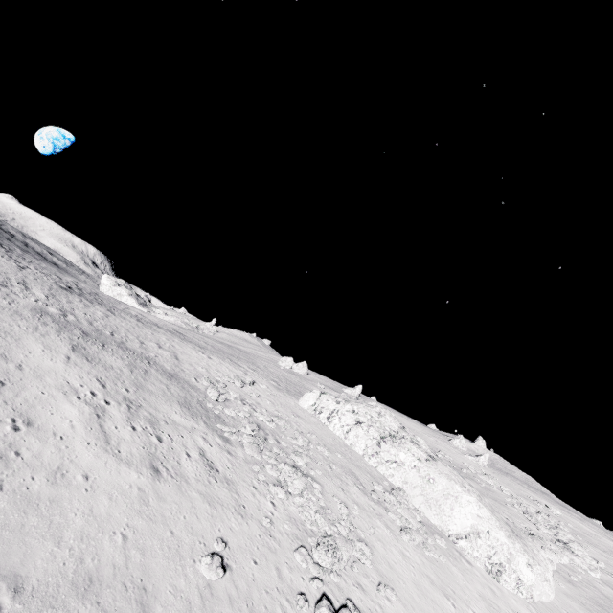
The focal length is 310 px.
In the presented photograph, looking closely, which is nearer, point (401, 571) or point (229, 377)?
point (401, 571)

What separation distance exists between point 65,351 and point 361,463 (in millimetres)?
24859

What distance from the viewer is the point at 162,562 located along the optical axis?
36.5 ft

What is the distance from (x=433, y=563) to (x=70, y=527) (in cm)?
2079

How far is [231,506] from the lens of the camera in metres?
15.4

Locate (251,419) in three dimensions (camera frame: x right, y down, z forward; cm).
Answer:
(-455, 929, 2531)

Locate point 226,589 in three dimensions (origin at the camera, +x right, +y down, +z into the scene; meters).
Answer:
(-3.04, 10.74, 11.63)

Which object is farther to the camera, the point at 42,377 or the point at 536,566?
the point at 536,566

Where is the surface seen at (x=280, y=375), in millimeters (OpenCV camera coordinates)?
(-3977, 10486, 46281)

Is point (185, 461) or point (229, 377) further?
point (229, 377)

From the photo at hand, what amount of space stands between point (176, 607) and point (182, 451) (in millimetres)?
7671

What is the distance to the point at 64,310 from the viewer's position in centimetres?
2625

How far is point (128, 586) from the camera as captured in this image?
388 inches

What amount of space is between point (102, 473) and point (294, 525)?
1001 centimetres

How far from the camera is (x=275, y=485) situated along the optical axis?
18.4 m

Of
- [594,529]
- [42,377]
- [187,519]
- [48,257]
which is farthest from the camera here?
[48,257]

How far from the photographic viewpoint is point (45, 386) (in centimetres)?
1560

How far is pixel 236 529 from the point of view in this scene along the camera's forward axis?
14344 mm

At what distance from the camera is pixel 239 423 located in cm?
2359

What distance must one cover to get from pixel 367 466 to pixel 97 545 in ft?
73.5

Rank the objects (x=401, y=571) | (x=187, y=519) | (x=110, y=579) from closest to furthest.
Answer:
(x=110, y=579)
(x=187, y=519)
(x=401, y=571)

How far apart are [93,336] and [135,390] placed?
7634mm

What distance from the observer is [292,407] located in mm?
32562
